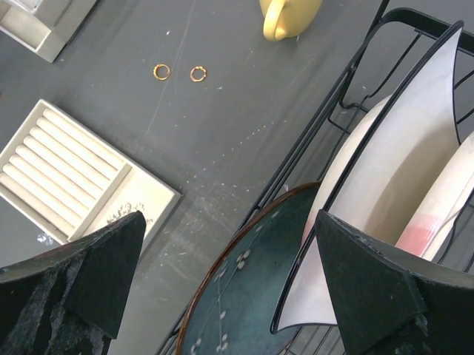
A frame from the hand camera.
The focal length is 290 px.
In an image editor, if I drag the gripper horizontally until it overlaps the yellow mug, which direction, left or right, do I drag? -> right
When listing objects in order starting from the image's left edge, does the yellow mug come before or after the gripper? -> after
